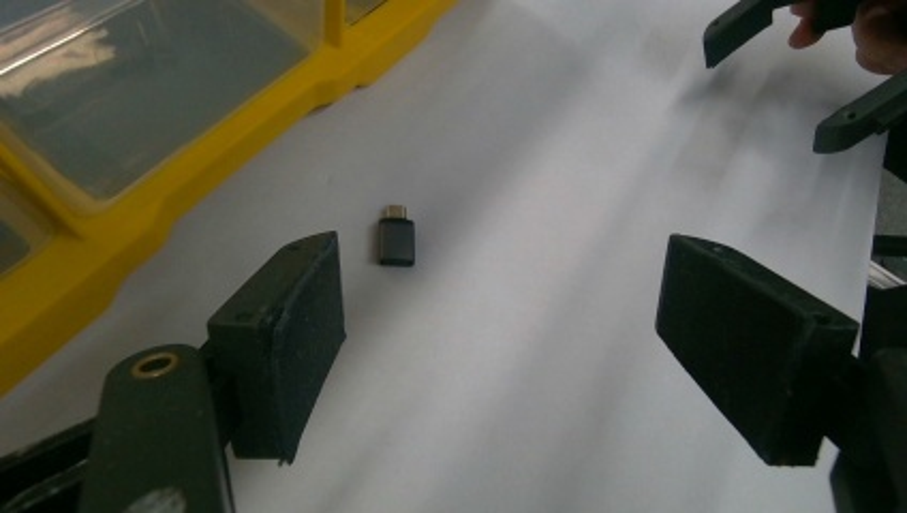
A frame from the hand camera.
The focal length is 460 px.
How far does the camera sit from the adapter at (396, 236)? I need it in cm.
The depth is 18.6 centimeters.

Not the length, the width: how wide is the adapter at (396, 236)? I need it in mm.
Looks like 14 millimeters.

